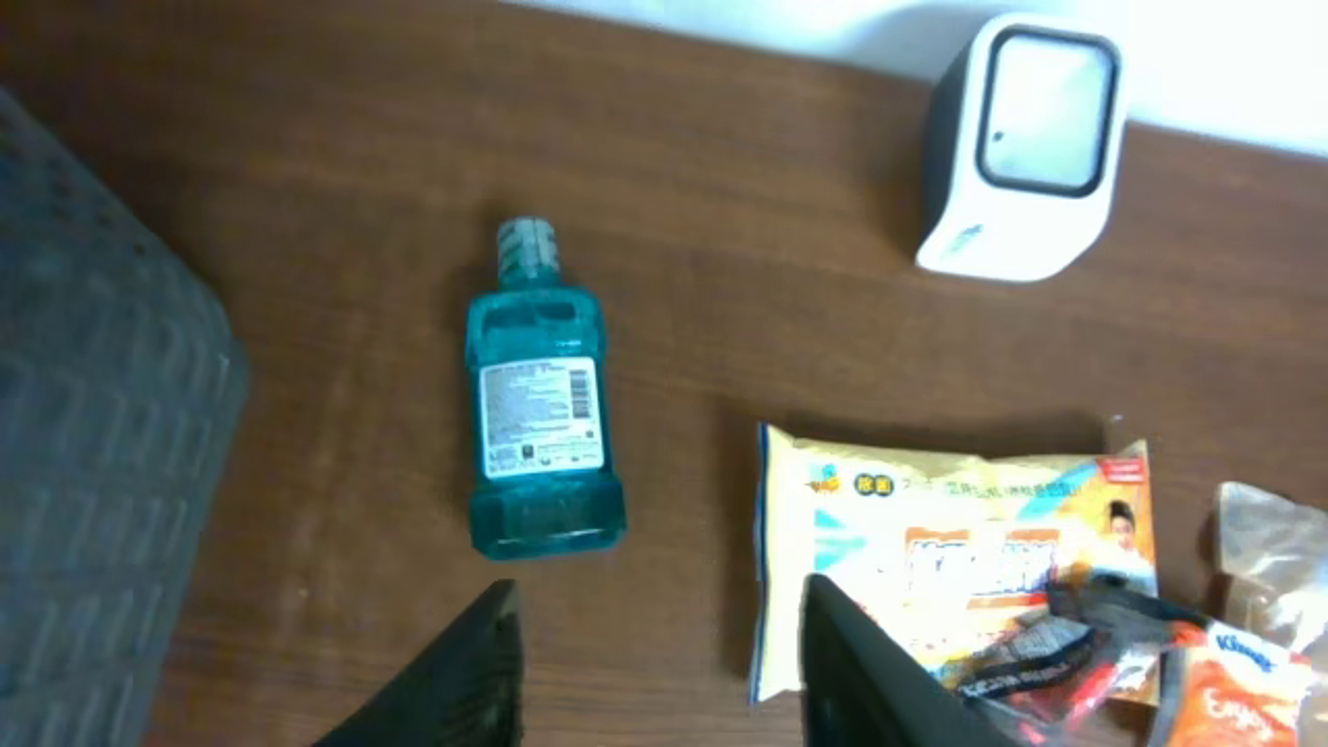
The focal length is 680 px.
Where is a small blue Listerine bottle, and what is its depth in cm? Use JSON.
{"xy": [546, 501], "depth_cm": 32.3}
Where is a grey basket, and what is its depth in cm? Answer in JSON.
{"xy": [121, 355], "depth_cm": 24.2}
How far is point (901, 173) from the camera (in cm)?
42.8
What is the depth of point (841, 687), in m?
0.074
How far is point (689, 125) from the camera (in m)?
0.423
